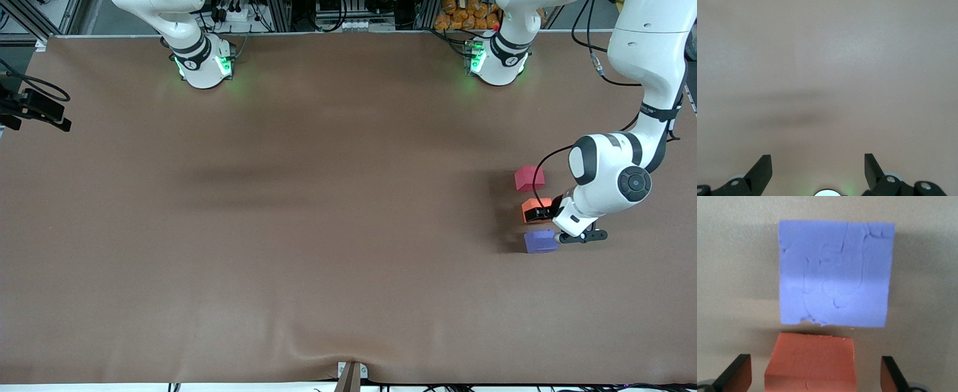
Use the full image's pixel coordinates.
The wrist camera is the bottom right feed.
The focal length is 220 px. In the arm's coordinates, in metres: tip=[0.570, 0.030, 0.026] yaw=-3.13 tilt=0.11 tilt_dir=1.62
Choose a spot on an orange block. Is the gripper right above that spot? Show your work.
Orange block: pixel (810, 376)
Going straight down, the gripper lands at: (816, 368)
Error right in the picture ≈ -0.002 m
Error up in the picture ≈ 0.010 m, ignoring height (the point only appears below the landing spot because of the viewpoint)
Picture right, in the arm's axes = (cos(yaw), sin(yaw)) = (cos(-3.13), sin(-3.13)) = (-1.000, -0.012)
Picture up, in the arm's axes = (-sin(yaw), cos(yaw)) = (0.012, -1.000)
Move = error right × picture right + error up × picture up = -0.002 × (-1.000, -0.012) + 0.010 × (0.012, -1.000) = (0.002, -0.010) m
New position = tip + move = (0.570, 0.030) + (0.002, -0.010) = (0.572, 0.020) m
Length of the move = √(0.002² + (-0.010)²) = 0.010 m
Lined up (within 0.02 m)? 0.010 < 0.02, so yes
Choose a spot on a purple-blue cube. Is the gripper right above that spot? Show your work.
Purple-blue cube: pixel (836, 280)
Going straight down, the gripper lands at: (816, 368)
Error right in the picture ≈ 0.015 m
Error up in the picture ≈ 0.072 m
Picture right, in the arm's axes = (cos(yaw), sin(yaw)) = (cos(-3.13), sin(-3.13)) = (-1.000, -0.012)
Picture up, in the arm's axes = (-sin(yaw), cos(yaw)) = (0.012, -1.000)
Move = error right × picture right + error up × picture up = 0.015 × (-1.000, -0.012) + 0.072 × (0.012, -1.000) = (-0.014, -0.072) m
New position = tip + move = (0.570, 0.030) + (-0.014, -0.072) = (0.556, -0.042) m
Length of the move = √((-0.014)² + (-0.072)²) = 0.073 m
Lined up (within 0.02 m)? 0.073 ≥ 0.02, so no
